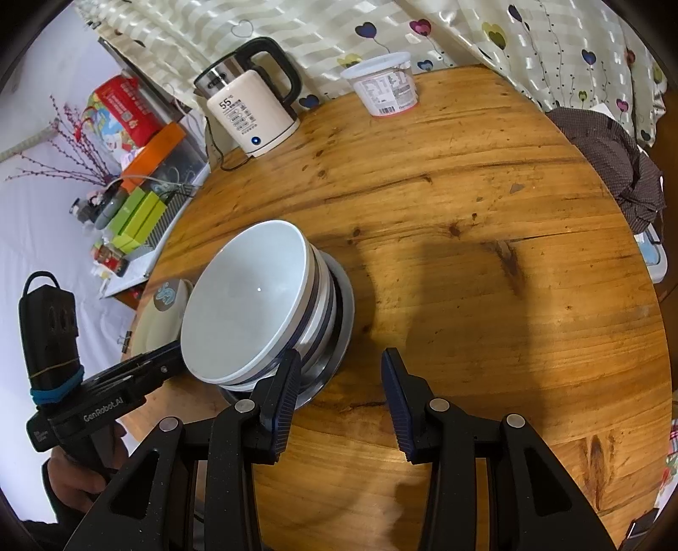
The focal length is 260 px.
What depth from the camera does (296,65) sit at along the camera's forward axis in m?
0.416

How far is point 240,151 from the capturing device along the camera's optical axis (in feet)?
1.993

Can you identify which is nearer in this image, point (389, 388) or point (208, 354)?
point (389, 388)

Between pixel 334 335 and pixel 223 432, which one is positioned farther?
pixel 334 335

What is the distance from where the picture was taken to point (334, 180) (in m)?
0.304

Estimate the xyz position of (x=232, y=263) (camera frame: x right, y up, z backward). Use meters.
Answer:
(-0.081, 0.018, -0.186)

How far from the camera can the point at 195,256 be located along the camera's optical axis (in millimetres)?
389

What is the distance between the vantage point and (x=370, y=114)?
0.372m

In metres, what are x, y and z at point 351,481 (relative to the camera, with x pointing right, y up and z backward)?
(0.008, -0.124, -0.133)

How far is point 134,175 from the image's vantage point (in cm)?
55.5

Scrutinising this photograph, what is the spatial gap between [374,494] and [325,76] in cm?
70.6

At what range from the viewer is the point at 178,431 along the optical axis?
6.0cm

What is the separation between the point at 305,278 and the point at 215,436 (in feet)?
0.281

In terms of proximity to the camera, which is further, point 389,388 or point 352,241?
point 352,241

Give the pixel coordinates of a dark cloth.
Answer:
(615, 165)

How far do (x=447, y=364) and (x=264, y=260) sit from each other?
0.473 feet

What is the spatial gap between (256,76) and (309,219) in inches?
14.72

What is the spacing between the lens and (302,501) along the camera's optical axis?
0.136 metres
